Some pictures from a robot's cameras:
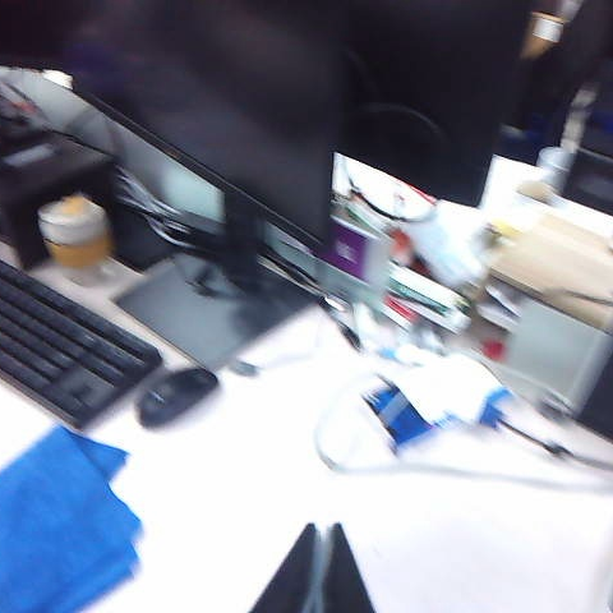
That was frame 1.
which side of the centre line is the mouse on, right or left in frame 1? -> left
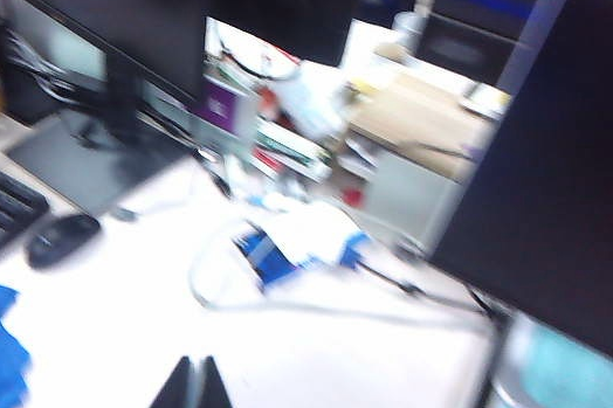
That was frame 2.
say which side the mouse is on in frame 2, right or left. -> left
